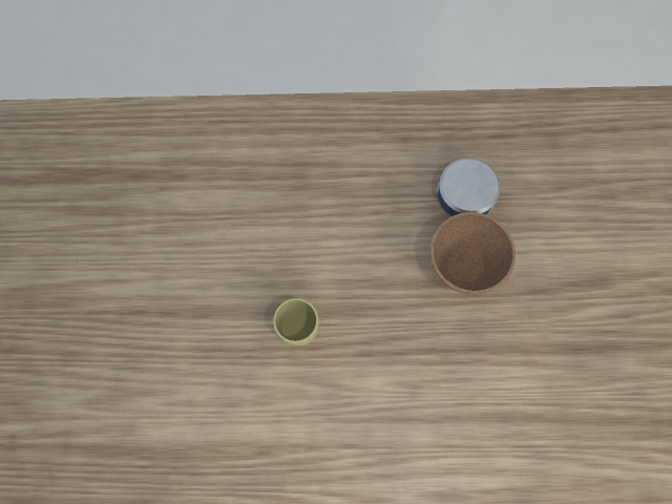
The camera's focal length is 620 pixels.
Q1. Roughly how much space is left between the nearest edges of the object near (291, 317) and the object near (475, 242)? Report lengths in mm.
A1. 163

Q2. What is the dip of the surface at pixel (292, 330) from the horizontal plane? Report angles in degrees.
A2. 0

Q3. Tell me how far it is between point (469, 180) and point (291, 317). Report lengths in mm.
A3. 313

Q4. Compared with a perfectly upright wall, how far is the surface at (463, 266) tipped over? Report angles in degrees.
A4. 90

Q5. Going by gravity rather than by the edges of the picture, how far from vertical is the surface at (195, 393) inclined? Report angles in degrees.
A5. 90

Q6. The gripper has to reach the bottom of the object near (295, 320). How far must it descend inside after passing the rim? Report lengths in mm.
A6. 50

